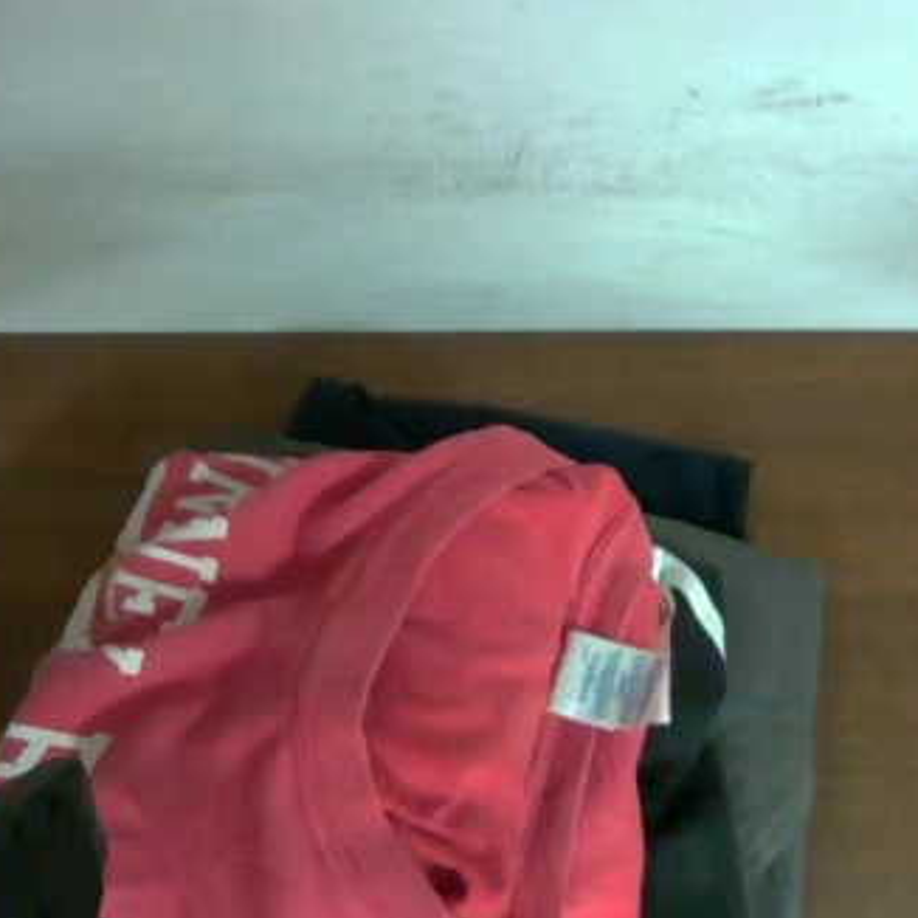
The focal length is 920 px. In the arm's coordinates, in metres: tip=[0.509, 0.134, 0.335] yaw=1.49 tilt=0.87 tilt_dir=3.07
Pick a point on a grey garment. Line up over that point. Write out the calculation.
Grey garment: pixel (761, 733)
Going straight down, the gripper lands at: (550, 853)
Error right in the image ≈ 0.083 m
Error up in the image ≈ 0.047 m
Image right, in the arm's axes = (cos(yaw), sin(yaw)) = (cos(1.49), sin(1.49)) = (0.081, 0.997)
Image up, in the arm's axes = (-sin(yaw), cos(yaw)) = (-0.997, 0.081)
Move = error right × image right + error up × image up = 0.083 × (0.081, 0.997) + 0.047 × (-0.997, 0.081) = (-0.040, 0.087) m
Goal = tip + move = (0.509, 0.134) + (-0.040, 0.087) = (0.469, 0.221) m
Length of the move = √((-0.040)² + 0.087²) = 0.096 m
Lined up before moving (within 0.02 m)? 0.096 ≥ 0.02, so no
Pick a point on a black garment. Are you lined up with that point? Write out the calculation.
Black garment: pixel (688, 482)
Going straight down, the gripper lands at: (550, 853)
Error right in the image ≈ 0.066 m
Error up in the image ≈ 0.175 m
Image right, in the arm's axes = (cos(yaw), sin(yaw)) = (cos(1.49), sin(1.49)) = (0.081, 0.997)
Image up, in the arm's axes = (-sin(yaw), cos(yaw)) = (-0.997, 0.081)
Move = error right × image right + error up × image up = 0.066 × (0.081, 0.997) + 0.175 × (-0.997, 0.081) = (-0.169, 0.080) m
Goal = tip + move = (0.509, 0.134) + (-0.169, 0.080) = (0.340, 0.214) m
Length of the move = √((-0.169)² + 0.080²) = 0.187 m
Lined up (within 0.02 m)? 0.187 ≥ 0.02, so no
